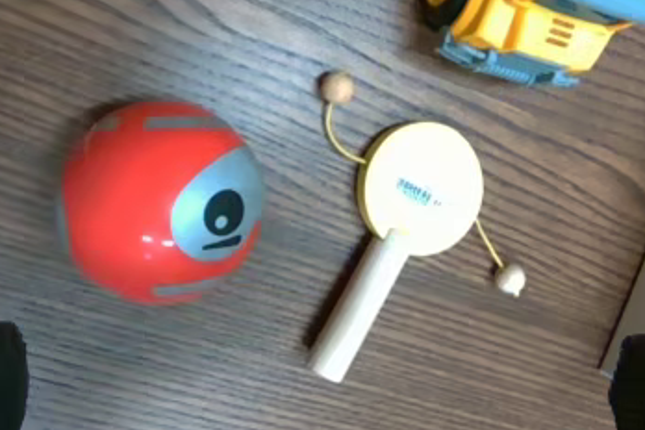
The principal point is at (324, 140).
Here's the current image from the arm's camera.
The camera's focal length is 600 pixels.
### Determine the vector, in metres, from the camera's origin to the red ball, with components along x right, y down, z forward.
[-0.041, 0.012, 0.153]

